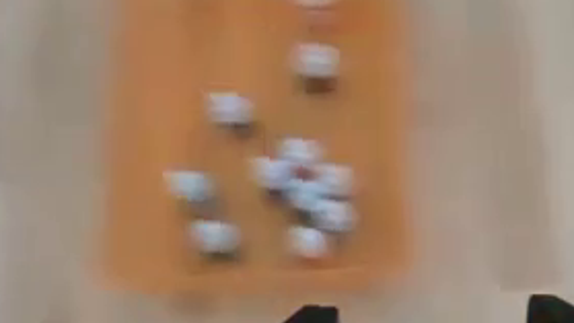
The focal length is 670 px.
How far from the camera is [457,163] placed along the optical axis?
0.456m

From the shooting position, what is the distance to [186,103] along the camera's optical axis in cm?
50.3

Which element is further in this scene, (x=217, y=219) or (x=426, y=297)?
(x=217, y=219)

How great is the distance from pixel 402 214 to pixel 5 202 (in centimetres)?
27.7

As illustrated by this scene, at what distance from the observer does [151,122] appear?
50.1 centimetres

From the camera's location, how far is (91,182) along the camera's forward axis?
19.17 inches

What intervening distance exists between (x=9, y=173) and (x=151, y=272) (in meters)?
0.132

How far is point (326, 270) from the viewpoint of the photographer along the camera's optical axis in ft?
1.431

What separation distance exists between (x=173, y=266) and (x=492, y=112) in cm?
24.8

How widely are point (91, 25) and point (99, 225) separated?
16.6cm

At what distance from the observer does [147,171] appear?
1.591 ft

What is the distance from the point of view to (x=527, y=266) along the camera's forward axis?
1.377 feet

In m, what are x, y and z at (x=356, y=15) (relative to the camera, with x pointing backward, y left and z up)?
(-0.518, -0.055, 0.112)

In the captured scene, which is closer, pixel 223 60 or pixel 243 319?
pixel 243 319

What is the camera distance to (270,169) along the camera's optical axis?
1.435ft

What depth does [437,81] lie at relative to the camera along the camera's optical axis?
48.5 centimetres

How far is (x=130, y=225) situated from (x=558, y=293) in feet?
0.956

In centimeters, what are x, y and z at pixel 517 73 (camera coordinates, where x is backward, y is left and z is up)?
(-48.0, -17.1, 6.6)

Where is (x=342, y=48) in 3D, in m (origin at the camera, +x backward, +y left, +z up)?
(-0.507, -0.043, 0.085)

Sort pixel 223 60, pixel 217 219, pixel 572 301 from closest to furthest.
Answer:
pixel 572 301 < pixel 217 219 < pixel 223 60

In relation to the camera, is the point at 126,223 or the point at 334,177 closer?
the point at 334,177

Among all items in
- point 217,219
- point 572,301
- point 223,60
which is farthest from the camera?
point 223,60

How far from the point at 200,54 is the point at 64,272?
0.609 ft
